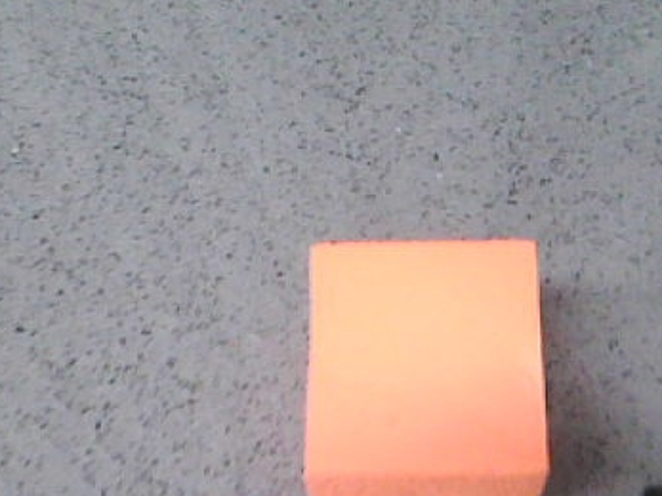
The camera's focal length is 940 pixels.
(1) Please tell me whether the point at <346, 434> or the point at <168, 348> is farther from the camera. Answer in a sentence.
Solution: Given the point at <346, 434> and the point at <168, 348>, the farther one from the lens is the point at <168, 348>.
(2) What's the camera-distance offset of the point at <620, 172> beyond the point at <420, 487>? Answer in a sentence.
Solution: Behind the point at <420, 487>, at a greater camera distance, sits the point at <620, 172>, by 4.0 in.
(3) Verify: the point at <229, 153> has smaller depth from the camera than the point at <172, 413>.
Solution: no
(4) From this vantage point, how far off is the point at <166, 357>? Answer in a sentence.
Solution: The depth of the point at <166, 357> is 11.8 in.
(5) Give the 3D distance separating the point at <168, 348> and the point at <172, 413>. Answer in a sentence.
Solution: The distance of the point at <168, 348> from the point at <172, 413> is about 0.9 in.
(6) How far apart, point to point, are the point at <346, 434> and the point at <166, 357>? Answer in a sentence.
Solution: The vector from the point at <346, 434> to the point at <166, 357> has a length of 3.8 in.
